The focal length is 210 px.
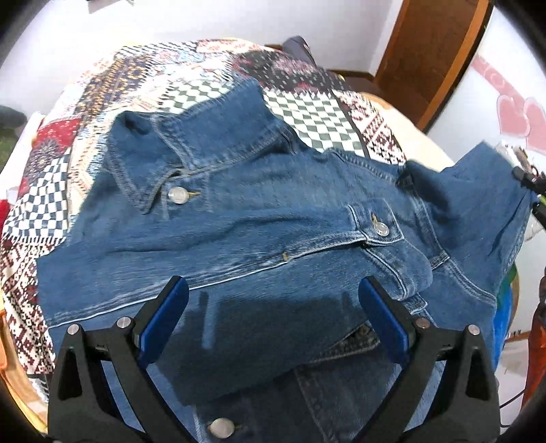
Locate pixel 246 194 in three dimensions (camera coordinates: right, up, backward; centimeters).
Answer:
(-2.6, 2.3, -19.4)

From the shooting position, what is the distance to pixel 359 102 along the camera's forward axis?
1.034ft

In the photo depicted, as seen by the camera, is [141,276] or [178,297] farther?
[141,276]

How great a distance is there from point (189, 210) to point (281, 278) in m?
0.102

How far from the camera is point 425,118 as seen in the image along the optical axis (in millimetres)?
855

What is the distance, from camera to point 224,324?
140 millimetres

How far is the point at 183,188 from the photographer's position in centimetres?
18.3

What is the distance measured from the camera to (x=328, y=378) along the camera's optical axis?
0.113m

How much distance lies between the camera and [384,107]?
322 millimetres

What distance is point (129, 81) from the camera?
0.307 meters

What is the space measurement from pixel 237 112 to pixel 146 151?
0.332 ft

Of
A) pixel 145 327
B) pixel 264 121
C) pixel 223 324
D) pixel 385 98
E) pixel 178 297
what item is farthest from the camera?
pixel 385 98

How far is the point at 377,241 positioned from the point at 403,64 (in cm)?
200.9

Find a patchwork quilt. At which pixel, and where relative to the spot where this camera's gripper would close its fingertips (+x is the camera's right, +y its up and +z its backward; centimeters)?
[143,85], offset (-23.2, 27.3, -13.0)

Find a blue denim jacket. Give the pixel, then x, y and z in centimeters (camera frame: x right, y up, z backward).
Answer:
[259, 232], at (-1.3, -1.1, -17.9)

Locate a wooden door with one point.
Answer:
(433, 51)

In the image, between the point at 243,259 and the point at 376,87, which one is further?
the point at 376,87

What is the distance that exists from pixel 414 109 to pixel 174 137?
1.842m

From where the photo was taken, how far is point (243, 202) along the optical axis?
0.629ft

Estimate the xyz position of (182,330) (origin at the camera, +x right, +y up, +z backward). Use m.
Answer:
(-0.070, -0.085, -0.132)
